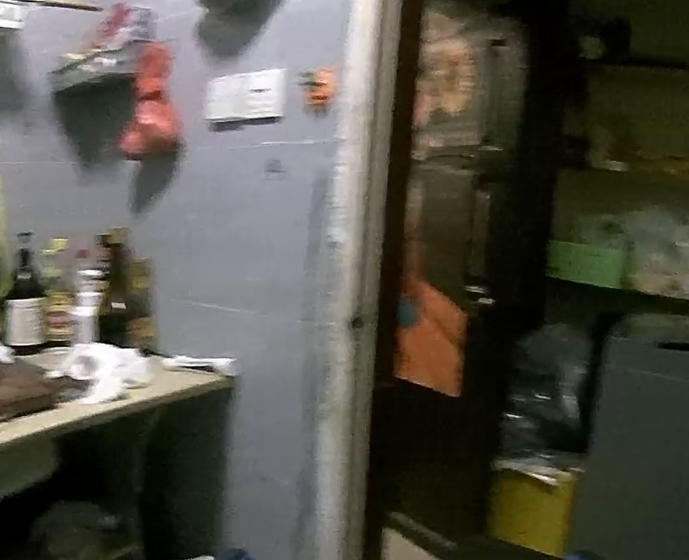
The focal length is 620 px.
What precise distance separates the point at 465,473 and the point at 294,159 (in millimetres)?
1118

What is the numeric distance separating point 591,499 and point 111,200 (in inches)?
48.30

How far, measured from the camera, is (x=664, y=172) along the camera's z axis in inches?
71.50

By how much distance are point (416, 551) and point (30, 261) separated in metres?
1.426

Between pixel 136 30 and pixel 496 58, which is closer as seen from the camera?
pixel 136 30

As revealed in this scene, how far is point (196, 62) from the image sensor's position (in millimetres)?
1182

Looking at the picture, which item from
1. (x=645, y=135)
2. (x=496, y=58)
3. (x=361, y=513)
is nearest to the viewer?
(x=361, y=513)

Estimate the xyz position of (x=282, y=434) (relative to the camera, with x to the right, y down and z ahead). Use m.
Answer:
(-0.113, 0.274, 1.096)

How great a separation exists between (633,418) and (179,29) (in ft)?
3.930

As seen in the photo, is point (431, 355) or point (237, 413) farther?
point (431, 355)

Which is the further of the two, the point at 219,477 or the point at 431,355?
the point at 431,355

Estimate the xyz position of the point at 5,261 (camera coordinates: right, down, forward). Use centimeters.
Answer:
(-74.8, -7.4, 124.6)

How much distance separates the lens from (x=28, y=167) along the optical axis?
1.296 meters

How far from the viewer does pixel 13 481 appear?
0.917 metres

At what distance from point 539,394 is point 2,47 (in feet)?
5.582

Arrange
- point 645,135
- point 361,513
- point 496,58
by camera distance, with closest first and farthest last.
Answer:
point 361,513
point 496,58
point 645,135

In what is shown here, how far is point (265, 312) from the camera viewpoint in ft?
3.613

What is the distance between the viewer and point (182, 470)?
1258mm

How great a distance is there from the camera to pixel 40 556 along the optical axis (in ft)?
3.504

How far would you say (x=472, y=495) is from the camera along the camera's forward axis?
1.722 meters

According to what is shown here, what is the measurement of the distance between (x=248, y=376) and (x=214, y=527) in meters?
0.359

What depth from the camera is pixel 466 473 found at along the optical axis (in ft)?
5.685

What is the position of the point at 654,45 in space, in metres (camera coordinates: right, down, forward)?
(0.994, -0.838, 1.828)
